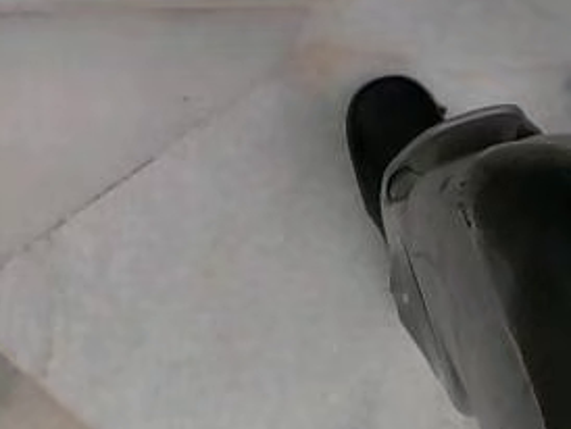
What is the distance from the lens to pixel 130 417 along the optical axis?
67.2 centimetres

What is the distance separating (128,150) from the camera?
2.098ft

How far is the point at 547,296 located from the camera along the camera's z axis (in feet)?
0.292

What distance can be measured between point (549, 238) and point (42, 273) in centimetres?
60.9

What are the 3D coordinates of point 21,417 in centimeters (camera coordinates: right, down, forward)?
(-21.3, 16.5, 67.6)

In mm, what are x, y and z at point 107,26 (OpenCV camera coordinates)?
(-134, -142, 625)

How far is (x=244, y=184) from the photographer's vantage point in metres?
0.642

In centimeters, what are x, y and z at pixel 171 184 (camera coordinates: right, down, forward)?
(-8.7, -2.3, 64.3)

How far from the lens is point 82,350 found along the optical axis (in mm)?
665

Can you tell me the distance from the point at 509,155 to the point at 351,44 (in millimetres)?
537

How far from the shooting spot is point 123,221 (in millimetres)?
648

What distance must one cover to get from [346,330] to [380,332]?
0.024 metres

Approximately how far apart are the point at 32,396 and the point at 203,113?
0.267 metres

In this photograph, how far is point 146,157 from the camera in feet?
2.099

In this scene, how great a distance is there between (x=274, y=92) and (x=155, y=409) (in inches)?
10.36

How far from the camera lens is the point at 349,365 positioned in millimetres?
660

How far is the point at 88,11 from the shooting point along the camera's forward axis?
623 mm

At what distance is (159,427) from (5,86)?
11.56 inches
